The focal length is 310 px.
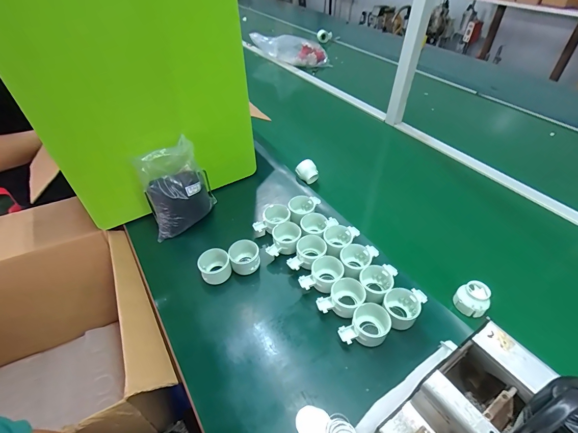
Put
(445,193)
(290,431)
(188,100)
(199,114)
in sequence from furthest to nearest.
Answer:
1. (445,193)
2. (199,114)
3. (188,100)
4. (290,431)

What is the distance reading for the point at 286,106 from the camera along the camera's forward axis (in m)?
1.433

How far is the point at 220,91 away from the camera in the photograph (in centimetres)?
58.6

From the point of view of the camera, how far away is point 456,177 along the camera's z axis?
113.9 centimetres

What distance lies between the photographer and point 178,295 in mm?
619

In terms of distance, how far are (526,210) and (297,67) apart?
42.56 inches

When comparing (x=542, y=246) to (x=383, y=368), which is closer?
(x=383, y=368)

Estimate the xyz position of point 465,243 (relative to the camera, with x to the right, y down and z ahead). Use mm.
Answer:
(657, 100, 1167)

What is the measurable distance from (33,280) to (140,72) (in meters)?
0.639

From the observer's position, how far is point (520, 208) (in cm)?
105.2

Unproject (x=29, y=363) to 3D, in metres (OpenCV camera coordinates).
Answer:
(-0.717, 0.407, 0.865)

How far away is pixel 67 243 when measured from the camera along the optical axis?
2.415 ft

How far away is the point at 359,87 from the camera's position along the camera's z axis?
150.0 cm

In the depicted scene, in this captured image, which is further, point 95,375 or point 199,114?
point 95,375

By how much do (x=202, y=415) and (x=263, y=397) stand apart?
91 mm

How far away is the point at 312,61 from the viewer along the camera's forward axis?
1.420 m

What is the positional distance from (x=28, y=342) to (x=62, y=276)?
25.2cm

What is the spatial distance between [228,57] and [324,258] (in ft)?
1.331

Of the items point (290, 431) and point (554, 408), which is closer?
point (554, 408)

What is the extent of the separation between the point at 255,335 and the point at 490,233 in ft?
3.215

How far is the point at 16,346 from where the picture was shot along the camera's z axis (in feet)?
2.753

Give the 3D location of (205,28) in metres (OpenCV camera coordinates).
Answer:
(-0.114, -0.257, 0.428)

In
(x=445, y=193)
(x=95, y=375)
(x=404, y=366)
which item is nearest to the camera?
(x=404, y=366)
